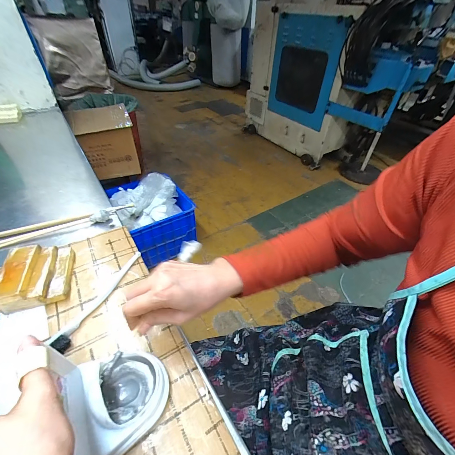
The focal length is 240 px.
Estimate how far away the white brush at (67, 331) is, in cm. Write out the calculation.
Edge pixels: (46, 345), (140, 252)
True size parallel to the image plane: about 19.5 cm
Apparent size = sqrt((140 - 46)^2 + (345 - 252)^2) = 132 px
Distance = focal length * true size / apparent size = 240 * 19.5 / 132 = 35.5 cm
